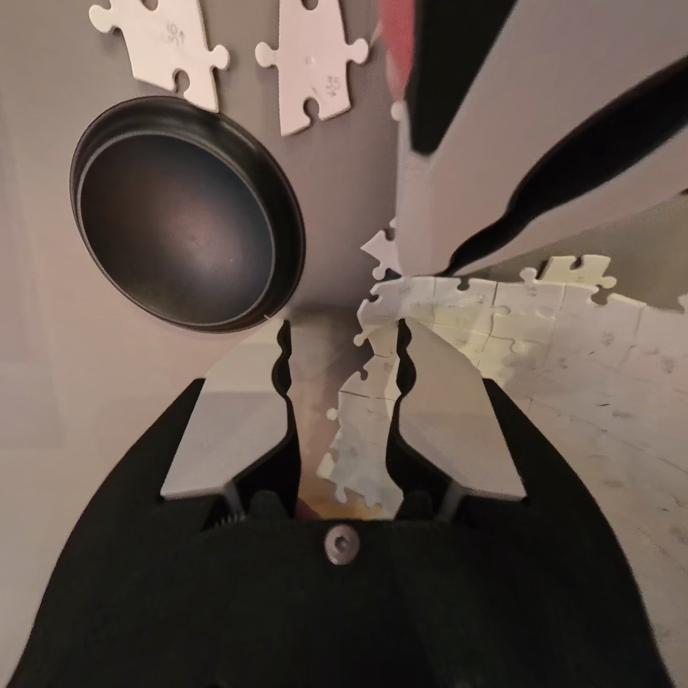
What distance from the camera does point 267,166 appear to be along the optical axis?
10.7cm

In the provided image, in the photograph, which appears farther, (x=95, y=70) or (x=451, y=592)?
(x=95, y=70)

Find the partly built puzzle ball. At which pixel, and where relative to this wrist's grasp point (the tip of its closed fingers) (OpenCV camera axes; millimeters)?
(521, 335), offset (76, 6, -19)

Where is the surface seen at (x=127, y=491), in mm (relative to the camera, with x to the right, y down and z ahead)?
(-46, 31, 61)

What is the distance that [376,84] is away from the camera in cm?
9.8

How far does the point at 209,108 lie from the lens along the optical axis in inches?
3.81

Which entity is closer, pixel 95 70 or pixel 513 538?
pixel 513 538

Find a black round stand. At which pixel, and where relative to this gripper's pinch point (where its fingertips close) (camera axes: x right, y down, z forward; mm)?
(186, 216), offset (-58, -37, -36)

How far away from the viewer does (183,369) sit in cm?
15.7

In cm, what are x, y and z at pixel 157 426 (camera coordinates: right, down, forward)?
(-4.8, 2.1, 7.5)

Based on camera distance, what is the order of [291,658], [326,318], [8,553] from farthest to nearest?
[8,553] > [326,318] > [291,658]

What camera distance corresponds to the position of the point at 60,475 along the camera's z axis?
0.200m

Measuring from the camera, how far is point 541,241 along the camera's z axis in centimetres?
7.2

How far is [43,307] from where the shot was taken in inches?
5.37

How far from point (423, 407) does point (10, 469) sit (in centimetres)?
28.2

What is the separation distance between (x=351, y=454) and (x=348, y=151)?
13.8 centimetres

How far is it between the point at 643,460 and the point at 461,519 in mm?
75

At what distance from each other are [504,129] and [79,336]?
18.9cm

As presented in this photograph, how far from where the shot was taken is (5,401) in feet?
0.540
